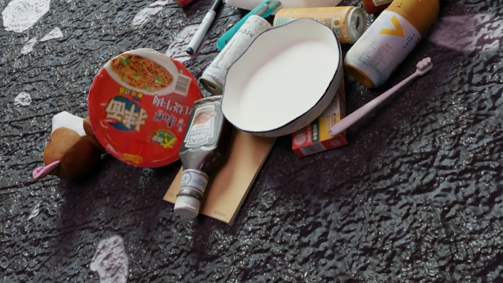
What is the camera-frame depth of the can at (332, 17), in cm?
107.0
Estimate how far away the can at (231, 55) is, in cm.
111.7
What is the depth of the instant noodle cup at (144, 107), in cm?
109.8
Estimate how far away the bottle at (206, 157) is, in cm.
102.3
